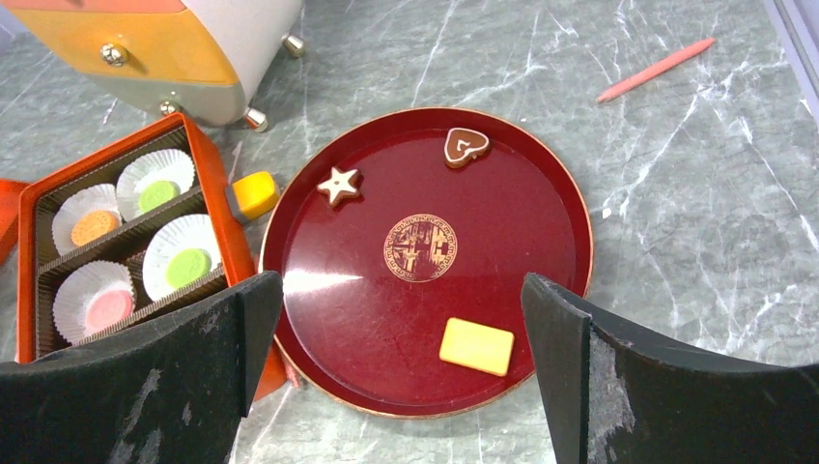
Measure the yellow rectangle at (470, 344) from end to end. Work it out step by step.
Actual span ~ 5.5 cm
Edge pixels: (444, 338), (510, 355)
Span in the image = sqrt((510 - 444)**2 + (355 - 338)**2) = 68 px
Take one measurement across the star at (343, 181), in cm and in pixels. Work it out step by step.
Actual span ~ 4.1 cm
Edge pixels: (322, 192), (358, 175)
Span in the image = sqrt((358 - 322)**2 + (192 - 175)**2) = 40 px
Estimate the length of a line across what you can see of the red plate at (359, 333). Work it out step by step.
Actual span ~ 29.9 cm
Edge pixels: (333, 396), (511, 124)
Span in the image = sqrt((511 - 333)**2 + (396 - 124)**2) = 325 px
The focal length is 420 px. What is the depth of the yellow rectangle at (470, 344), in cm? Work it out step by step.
Depth = focal length * actual span / span in the image = 420 * 5.5 / 68 = 34.0 cm
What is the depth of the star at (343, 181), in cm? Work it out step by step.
Depth = focal length * actual span / span in the image = 420 * 4.1 / 40 = 43.0 cm
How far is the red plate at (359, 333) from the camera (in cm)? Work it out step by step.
Depth = focal length * actual span / span in the image = 420 * 29.9 / 325 = 38.6 cm
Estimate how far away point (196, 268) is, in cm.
42.3
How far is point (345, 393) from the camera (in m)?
0.340
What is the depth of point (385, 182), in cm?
43.9
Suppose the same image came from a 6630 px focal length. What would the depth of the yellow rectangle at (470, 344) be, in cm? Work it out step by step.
Depth = focal length * actual span / span in the image = 6630 * 5.5 / 68 = 536.2 cm
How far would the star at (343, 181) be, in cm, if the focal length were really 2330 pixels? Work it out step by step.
Depth = focal length * actual span / span in the image = 2330 * 4.1 / 40 = 238.8 cm
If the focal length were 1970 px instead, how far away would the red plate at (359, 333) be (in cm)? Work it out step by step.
Depth = focal length * actual span / span in the image = 1970 * 29.9 / 325 = 181.2 cm
